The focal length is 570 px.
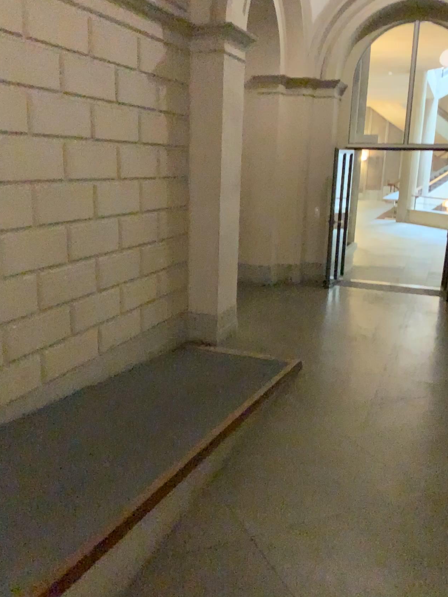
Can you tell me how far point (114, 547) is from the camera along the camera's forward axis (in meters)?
2.40

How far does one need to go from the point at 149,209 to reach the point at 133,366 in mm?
1376

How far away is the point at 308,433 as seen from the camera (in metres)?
4.07

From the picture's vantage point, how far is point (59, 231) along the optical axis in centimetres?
384

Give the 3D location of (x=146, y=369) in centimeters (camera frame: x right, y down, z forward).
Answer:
(-66, 60, 482)

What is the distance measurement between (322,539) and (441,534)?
2.13ft

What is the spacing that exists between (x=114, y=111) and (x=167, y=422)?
2379mm

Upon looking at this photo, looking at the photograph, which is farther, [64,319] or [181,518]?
[64,319]

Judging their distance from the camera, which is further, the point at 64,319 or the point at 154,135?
the point at 154,135

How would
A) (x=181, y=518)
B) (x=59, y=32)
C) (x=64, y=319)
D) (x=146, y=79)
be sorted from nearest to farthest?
(x=181, y=518) < (x=59, y=32) < (x=64, y=319) < (x=146, y=79)

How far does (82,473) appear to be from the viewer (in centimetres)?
296

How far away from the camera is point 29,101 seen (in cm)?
344

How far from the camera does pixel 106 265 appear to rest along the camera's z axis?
14.6 ft

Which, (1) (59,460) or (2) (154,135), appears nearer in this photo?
(1) (59,460)

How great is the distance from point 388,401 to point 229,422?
1501 millimetres

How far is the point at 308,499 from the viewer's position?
3275 mm

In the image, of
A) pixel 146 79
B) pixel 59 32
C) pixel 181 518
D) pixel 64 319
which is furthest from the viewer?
pixel 146 79

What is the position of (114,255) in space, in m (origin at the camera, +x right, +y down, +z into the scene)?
(-0.88, -0.35, 4.54)

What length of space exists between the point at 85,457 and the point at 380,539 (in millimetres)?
1640

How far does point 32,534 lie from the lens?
2.41m

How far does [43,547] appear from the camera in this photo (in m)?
2.31

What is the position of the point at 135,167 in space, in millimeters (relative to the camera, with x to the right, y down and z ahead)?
(-732, -1090, 4707)

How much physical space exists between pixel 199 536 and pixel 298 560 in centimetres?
51
